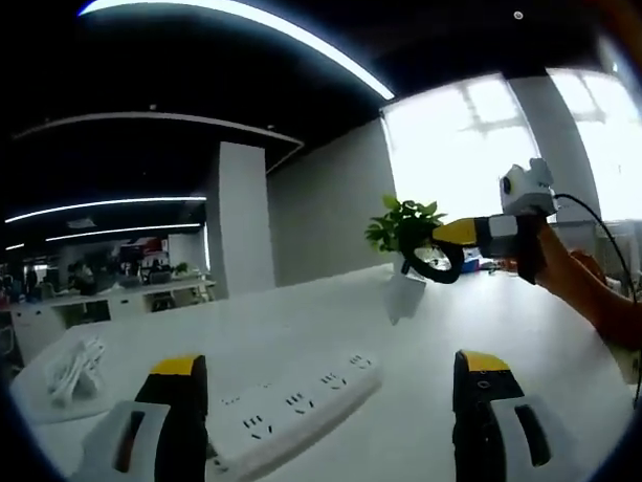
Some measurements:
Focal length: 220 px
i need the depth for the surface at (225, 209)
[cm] It's roughly 269.9 centimeters from the lens.
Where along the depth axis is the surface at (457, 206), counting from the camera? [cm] Maybe 190.4 centimeters.
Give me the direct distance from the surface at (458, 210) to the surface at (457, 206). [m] That's roughly 0.033 meters.
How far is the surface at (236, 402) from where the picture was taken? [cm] About 14.9 centimeters from the camera.
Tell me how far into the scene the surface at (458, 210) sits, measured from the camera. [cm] Looks like 190.0 centimeters.
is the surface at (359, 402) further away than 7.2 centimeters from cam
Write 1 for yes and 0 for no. 1
